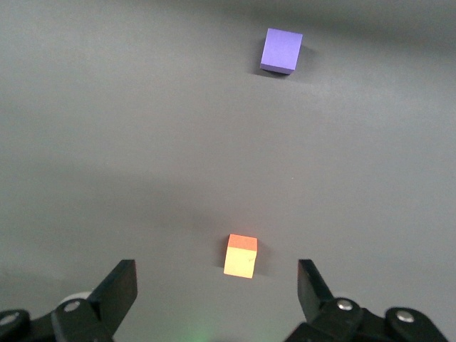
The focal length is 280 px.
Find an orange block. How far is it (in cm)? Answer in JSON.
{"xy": [241, 255], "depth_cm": 56.2}
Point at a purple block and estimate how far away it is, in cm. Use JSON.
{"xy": [281, 50], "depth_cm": 47.7}
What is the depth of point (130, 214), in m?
0.625
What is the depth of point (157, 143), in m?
0.588
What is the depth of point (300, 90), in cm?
54.2
